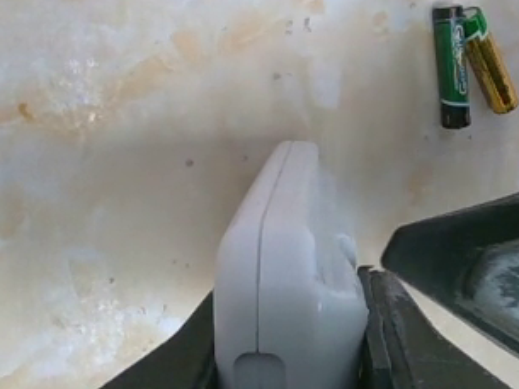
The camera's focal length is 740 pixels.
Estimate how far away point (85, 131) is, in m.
0.18
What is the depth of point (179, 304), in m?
0.21
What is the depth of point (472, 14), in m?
0.26
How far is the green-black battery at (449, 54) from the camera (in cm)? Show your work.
Physical span ≈ 4.3 cm
Opposite edges: (446, 5), (455, 128)
Apparent span = √((455 − 446)² + (128 − 5)²) = 123 px
Distance from the camera = focal length × physical span / apparent span = 740 × 4.3 / 123 = 25.9 cm
